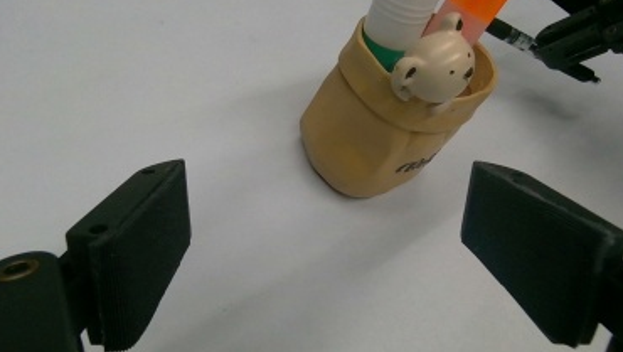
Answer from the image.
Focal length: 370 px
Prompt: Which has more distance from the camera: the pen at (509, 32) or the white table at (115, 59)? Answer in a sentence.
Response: Seen from the camera, of the white table at (115, 59) and the pen at (509, 32) the further one is the pen.

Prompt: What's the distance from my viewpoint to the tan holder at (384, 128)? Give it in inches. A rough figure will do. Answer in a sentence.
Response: In camera coordinates, the tan holder at (384, 128) has a depth of 7 inches.

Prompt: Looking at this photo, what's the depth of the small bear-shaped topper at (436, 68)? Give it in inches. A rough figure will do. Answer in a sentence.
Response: The range from the camera to the small bear-shaped topper at (436, 68) is 5 inches.

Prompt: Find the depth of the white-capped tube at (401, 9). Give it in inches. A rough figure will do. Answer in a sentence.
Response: Looking through the camera, the white-capped tube at (401, 9) is about 6 inches away.

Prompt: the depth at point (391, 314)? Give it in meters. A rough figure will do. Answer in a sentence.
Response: In camera coordinates, point (391, 314) has a depth of 0.18 meters.

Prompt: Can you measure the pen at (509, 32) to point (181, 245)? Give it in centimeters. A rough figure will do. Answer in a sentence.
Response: distance from the pen at (509, 32) to point (181, 245) is roughly 29 centimeters

